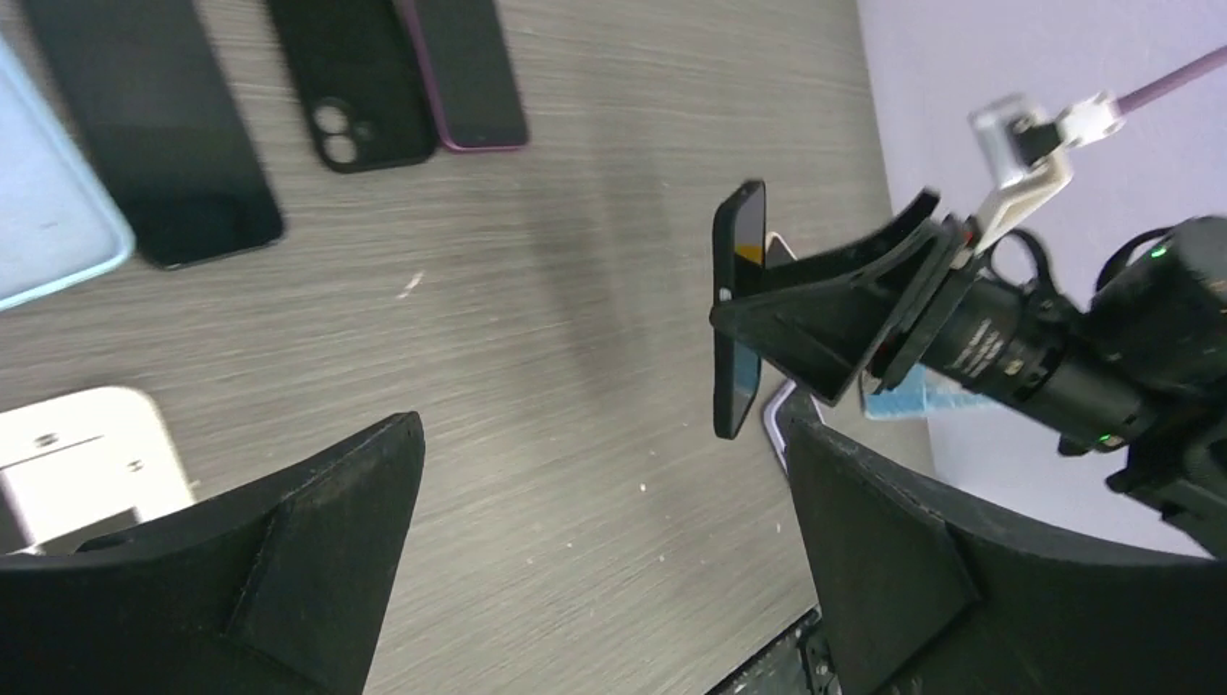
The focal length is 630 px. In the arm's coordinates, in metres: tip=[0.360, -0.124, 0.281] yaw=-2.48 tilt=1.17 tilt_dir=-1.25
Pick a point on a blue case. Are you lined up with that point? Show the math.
Blue case: pixel (65, 235)
Spot straight below the gripper: (313, 444)
Offset right in the picture ~ -0.117 m
Offset up in the picture ~ 0.094 m
Picture right, in the arm's axes = (cos(yaw), sin(yaw)) = (cos(-2.48), sin(-2.48)) = (-0.789, -0.614)
Picture up, in the arm's axes = (-sin(yaw), cos(yaw)) = (0.614, -0.789)
Move = offset right * picture right + offset up * picture up = -0.117 * (-0.789, -0.614) + 0.094 * (0.614, -0.789) = (0.150, -0.002) m
Goal = tip + move = (0.360, -0.124) + (0.150, -0.002) = (0.510, -0.126) m
Length of the move = sqrt(0.150**2 + (-0.002)**2) = 0.150 m
Lined up (within 0.02 m)? 0.150 >= 0.02, so no
